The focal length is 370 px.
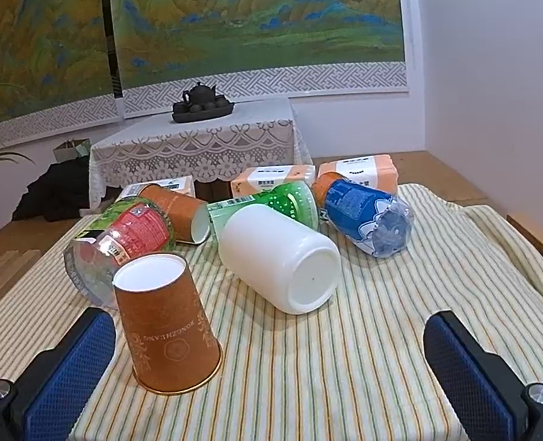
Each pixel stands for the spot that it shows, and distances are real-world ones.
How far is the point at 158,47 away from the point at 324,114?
92.1 cm

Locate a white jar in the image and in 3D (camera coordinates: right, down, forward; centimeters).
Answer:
(282, 257), at (0.8, 2.8, 28.5)

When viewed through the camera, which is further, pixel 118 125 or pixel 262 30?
pixel 118 125

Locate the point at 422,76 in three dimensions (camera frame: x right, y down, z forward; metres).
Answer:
(0.781, -0.737, 1.700)

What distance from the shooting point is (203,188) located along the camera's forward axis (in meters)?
1.32

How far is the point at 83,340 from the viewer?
88 mm

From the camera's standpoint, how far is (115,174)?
1.22 meters

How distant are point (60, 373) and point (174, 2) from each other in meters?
1.92

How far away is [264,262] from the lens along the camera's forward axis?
0.29 metres

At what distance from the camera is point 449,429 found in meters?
0.19

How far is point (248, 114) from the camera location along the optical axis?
133.3 cm

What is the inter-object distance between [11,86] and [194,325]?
226.0 cm

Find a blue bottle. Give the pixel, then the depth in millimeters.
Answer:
(366, 221), 361 millimeters

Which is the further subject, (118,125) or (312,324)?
(118,125)

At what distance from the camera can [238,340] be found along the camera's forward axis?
0.959 ft

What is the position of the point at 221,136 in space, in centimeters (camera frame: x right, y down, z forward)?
(-15.9, -26.6, 115.9)

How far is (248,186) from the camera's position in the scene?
0.52 meters

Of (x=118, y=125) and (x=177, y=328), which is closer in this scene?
(x=177, y=328)

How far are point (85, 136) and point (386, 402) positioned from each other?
2.04m
